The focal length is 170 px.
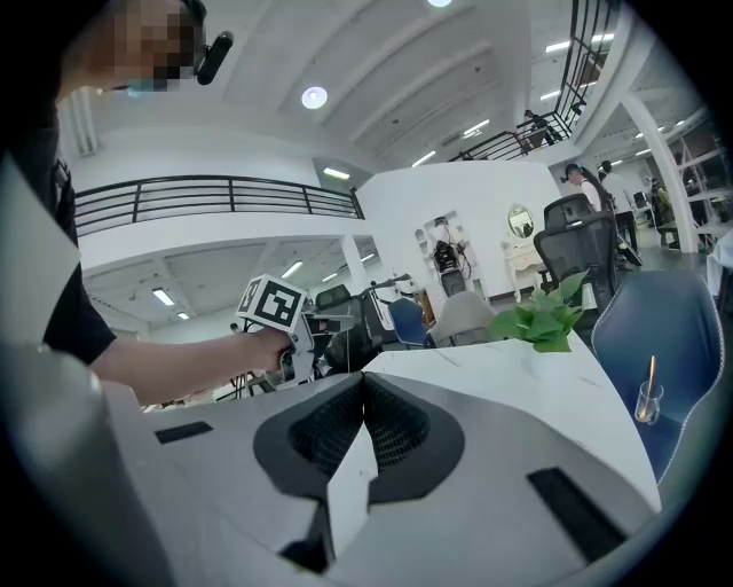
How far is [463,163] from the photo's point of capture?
257.4 centimetres

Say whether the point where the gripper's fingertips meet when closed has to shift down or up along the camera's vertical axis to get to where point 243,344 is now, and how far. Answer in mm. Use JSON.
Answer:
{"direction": "down", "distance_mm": 25}

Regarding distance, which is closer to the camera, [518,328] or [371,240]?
[518,328]

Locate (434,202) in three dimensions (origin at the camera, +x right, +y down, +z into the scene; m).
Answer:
(1.293, -1.701, 3.029)

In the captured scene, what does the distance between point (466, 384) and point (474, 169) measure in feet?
12.016

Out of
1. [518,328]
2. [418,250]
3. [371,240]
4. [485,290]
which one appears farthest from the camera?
[371,240]

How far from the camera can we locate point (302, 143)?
11.184ft

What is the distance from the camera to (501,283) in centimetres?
258.3

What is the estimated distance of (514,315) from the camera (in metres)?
0.276

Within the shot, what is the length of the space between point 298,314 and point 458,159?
5.798 m

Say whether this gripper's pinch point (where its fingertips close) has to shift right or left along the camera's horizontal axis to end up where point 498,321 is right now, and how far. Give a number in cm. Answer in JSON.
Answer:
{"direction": "right", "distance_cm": 27.3}

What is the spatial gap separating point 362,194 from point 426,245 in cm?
221.7

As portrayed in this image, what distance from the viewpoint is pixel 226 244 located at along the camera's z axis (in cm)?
201.0

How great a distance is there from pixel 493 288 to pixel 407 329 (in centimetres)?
208.5

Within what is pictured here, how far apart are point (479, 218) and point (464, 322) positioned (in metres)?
2.502

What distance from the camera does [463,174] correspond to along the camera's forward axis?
8.597ft

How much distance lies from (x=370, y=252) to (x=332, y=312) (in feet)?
15.050

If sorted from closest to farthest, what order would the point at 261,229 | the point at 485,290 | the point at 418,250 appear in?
the point at 261,229 < the point at 485,290 < the point at 418,250

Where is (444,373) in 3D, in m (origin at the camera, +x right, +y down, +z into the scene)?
(0.213, 0.231, 0.428)

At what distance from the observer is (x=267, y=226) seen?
237.4 cm

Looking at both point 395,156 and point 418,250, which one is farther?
point 395,156

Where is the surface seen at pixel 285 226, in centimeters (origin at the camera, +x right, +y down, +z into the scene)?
(-135.9, -104.8, 260.3)

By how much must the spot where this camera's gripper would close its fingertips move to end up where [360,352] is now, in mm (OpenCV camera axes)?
(-62, 498, 1359)

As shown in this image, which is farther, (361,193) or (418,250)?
(361,193)

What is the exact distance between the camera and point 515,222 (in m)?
2.277

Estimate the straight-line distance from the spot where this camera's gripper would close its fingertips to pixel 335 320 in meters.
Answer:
0.188

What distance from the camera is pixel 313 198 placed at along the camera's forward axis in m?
3.447
